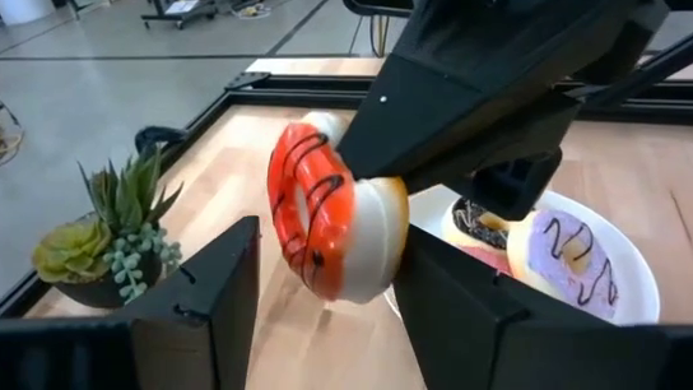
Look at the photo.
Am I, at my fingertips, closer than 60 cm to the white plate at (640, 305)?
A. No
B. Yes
B
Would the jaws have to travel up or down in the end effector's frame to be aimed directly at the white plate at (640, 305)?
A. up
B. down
B
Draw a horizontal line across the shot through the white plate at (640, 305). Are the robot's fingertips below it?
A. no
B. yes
A
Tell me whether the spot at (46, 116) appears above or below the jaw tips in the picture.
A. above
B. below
A
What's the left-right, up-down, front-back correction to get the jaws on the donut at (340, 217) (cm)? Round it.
0 cm to the right, 1 cm up and 2 cm back
